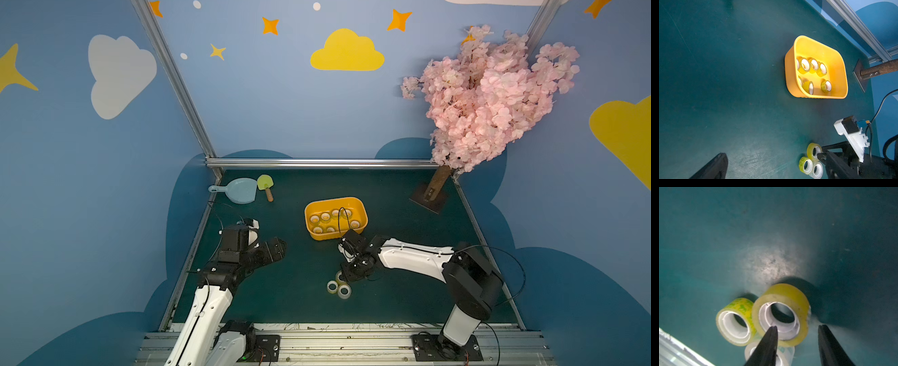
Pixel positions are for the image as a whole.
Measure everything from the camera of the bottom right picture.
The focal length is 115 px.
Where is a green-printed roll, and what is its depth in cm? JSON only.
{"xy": [740, 305], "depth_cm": 11.0}
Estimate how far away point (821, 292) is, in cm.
9.8
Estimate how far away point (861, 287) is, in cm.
8.9
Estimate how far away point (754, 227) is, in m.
0.097
